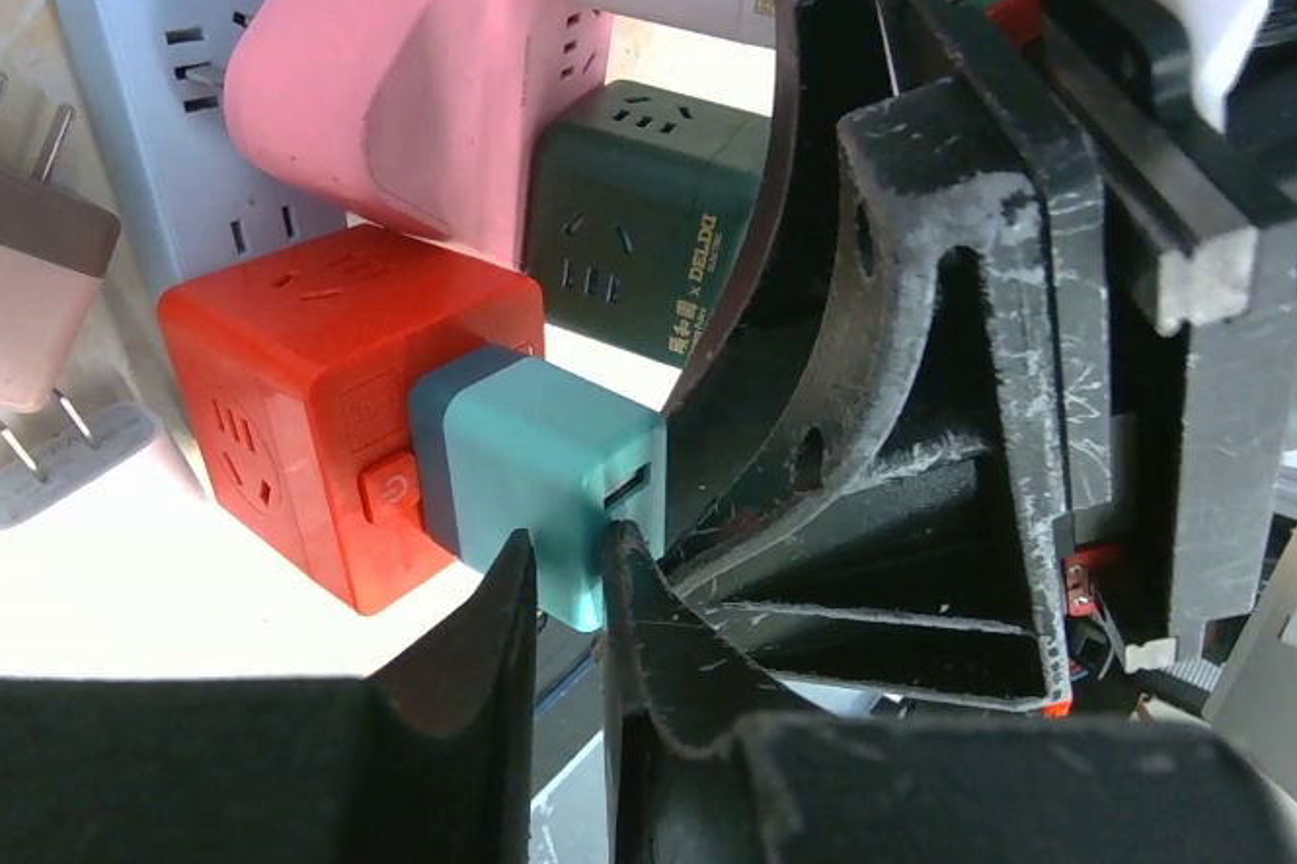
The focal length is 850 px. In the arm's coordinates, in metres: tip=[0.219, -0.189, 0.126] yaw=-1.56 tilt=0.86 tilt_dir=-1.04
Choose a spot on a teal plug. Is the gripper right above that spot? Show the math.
Teal plug: pixel (537, 447)
Where the gripper would land: (571, 542)
Offset right in the picture: about -0.004 m
Offset up in the picture: about 0.019 m
Picture right, in the arm's axes = (cos(yaw), sin(yaw)) = (cos(-1.56), sin(-1.56)) = (0.011, -1.000)
Picture up, in the arm's axes = (-sin(yaw), cos(yaw)) = (1.000, 0.011)
Move = offset right * picture right + offset up * picture up = -0.004 * (0.011, -1.000) + 0.019 * (1.000, 0.011) = (0.019, 0.004) m
Goal = tip + move = (0.219, -0.189) + (0.019, 0.004) = (0.238, -0.185) m
Distance to move = sqrt(0.019^2 + 0.004^2) = 0.019 m
Lined up (within 0.02 m)? 0.019 < 0.02, so yes
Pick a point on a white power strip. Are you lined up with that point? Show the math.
White power strip: pixel (153, 18)
Where the gripper would land: (571, 542)
Offset right in the picture: about -0.019 m
Offset up in the picture: about 0.082 m
Picture right, in the arm's axes = (cos(yaw), sin(yaw)) = (cos(-1.56), sin(-1.56)) = (0.011, -1.000)
Picture up, in the arm's axes = (-sin(yaw), cos(yaw)) = (1.000, 0.011)
Move = offset right * picture right + offset up * picture up = -0.019 * (0.011, -1.000) + 0.082 * (1.000, 0.011) = (0.082, 0.020) m
Goal = tip + move = (0.219, -0.189) + (0.082, 0.020) = (0.301, -0.169) m
Distance to move = sqrt(0.082^2 + 0.020^2) = 0.084 m
Lined up (within 0.02 m)? 0.084 >= 0.02, so no
